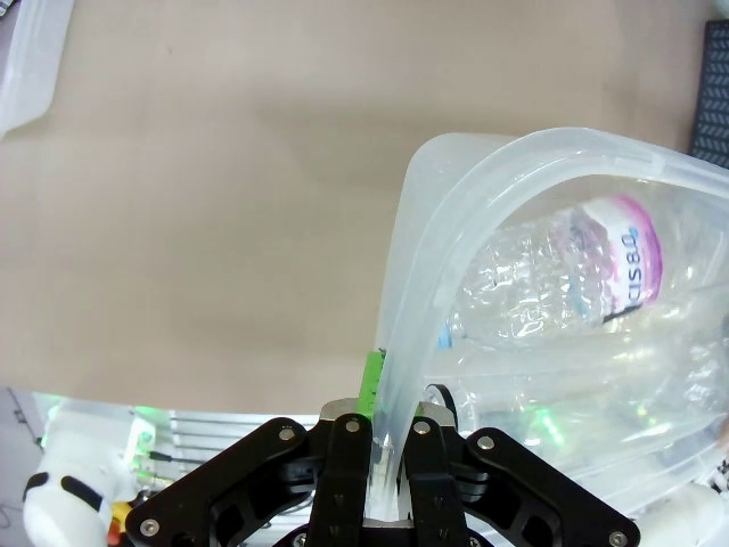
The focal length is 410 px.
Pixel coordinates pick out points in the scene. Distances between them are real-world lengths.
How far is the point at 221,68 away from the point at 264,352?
0.826ft

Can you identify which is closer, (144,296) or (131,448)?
(144,296)

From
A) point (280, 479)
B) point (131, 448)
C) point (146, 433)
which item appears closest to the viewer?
point (280, 479)

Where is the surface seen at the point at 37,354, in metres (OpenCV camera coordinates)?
(-0.340, 0.078, 0.328)

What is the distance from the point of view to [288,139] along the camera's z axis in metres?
0.308

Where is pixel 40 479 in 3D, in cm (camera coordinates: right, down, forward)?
(-38.5, 23.7, 33.9)

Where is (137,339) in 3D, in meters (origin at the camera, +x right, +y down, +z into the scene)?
(-0.213, 0.056, 0.346)

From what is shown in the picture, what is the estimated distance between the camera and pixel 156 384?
368mm

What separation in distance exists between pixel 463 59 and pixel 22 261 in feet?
1.434

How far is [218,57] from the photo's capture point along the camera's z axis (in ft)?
0.892

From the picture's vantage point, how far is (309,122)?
1.004 feet

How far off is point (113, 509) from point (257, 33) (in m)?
0.556

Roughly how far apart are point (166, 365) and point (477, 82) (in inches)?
15.12

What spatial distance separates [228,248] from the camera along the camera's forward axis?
33.2cm

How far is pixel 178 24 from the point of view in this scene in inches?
9.98

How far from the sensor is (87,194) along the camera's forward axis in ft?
0.943

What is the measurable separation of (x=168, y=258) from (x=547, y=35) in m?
0.394

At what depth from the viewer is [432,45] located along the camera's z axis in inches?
11.74

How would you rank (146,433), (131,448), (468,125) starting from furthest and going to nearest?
(146,433), (131,448), (468,125)

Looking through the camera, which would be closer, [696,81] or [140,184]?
[140,184]

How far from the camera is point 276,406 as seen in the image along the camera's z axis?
0.404 metres

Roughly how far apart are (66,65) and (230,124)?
0.159m

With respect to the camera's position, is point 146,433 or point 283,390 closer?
point 283,390
